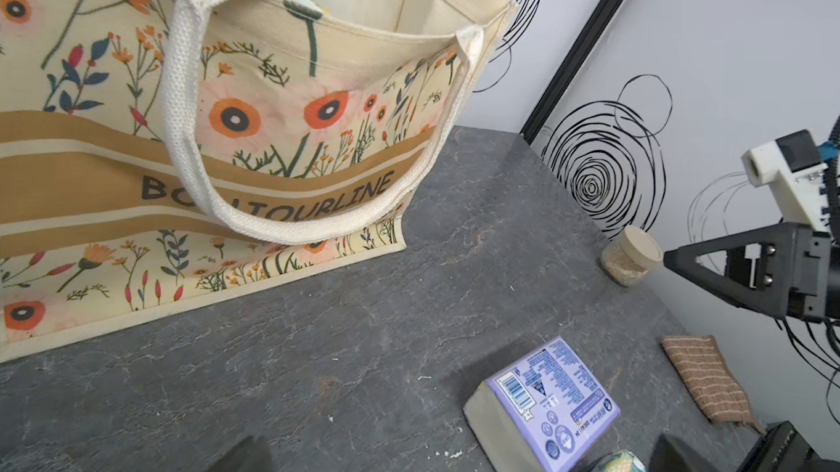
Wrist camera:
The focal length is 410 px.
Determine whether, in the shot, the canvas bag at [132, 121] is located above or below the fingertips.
In the shot, the canvas bag at [132, 121] is above the fingertips.
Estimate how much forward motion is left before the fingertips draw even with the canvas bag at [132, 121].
The canvas bag at [132, 121] is 0.172 meters ahead.
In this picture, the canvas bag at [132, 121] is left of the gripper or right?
Left, judging by the image.
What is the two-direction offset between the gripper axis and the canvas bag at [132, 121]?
You'd move 0.189 meters to the left and 0.027 meters up.
